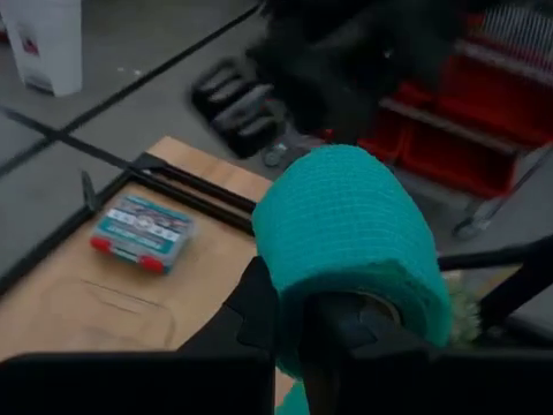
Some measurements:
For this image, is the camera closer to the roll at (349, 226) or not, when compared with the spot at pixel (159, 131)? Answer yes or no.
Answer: yes
